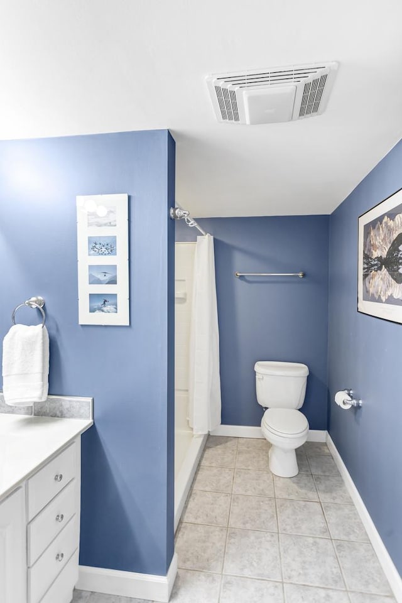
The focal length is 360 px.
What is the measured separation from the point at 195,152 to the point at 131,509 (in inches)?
73.1

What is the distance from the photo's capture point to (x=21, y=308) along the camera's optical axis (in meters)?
1.83

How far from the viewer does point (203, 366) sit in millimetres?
3133

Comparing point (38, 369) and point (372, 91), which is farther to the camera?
point (38, 369)

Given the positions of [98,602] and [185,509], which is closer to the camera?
[98,602]

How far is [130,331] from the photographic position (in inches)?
68.1

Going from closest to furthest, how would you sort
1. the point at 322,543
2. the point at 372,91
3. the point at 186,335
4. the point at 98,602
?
the point at 372,91, the point at 98,602, the point at 322,543, the point at 186,335

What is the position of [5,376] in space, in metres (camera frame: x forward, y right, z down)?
(1.70, -0.93, 0.36)

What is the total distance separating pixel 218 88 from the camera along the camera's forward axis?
4.31ft

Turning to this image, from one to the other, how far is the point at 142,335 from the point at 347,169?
5.19 ft

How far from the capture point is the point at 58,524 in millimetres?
1514

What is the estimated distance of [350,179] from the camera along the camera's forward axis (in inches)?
92.2

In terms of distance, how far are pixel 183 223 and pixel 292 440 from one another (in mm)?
2128

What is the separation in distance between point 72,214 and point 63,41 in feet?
2.58

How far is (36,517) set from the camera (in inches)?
53.7

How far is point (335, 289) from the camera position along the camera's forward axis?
10.2ft

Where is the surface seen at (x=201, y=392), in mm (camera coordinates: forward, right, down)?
(3141, 8, 800)

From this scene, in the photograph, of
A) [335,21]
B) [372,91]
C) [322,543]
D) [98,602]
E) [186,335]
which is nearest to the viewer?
[335,21]

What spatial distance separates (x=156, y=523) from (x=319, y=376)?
2.19 metres

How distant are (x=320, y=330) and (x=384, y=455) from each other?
61.8 inches

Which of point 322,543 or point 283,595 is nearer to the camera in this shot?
point 283,595

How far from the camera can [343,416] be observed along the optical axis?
111 inches

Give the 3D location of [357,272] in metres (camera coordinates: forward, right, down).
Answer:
(2.45, 1.07, -0.20)
